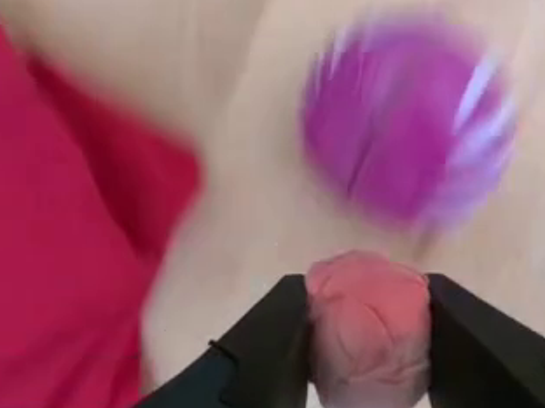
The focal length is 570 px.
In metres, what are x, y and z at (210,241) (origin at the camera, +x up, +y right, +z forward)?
(-0.012, -0.019, 0.179)

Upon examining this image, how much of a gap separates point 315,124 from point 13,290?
9.3 cm

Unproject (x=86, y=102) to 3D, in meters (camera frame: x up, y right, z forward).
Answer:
(0.027, -0.049, 0.154)

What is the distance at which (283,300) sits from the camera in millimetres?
91

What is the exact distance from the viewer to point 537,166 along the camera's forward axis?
0.540 feet

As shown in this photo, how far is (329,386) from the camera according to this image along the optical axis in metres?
0.091

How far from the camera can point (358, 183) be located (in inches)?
5.29

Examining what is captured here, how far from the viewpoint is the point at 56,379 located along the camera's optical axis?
16.4 cm

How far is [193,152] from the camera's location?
174 millimetres

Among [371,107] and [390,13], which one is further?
[390,13]

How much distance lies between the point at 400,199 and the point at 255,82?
6.6cm

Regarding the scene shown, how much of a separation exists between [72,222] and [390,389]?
0.091 meters

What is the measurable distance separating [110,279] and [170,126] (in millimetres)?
55

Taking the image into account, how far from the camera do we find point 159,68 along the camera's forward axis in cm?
17.8

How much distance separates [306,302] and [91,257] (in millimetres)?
74

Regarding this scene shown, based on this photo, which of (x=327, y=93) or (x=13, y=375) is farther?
(x=13, y=375)

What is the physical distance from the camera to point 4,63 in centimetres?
13.7

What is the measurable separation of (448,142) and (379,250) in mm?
58

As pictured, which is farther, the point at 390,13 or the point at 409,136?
the point at 390,13

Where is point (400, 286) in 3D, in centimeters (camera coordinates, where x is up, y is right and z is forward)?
(-1.4, 2.1, 9.3)

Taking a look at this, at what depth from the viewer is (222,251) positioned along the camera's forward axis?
17.9cm
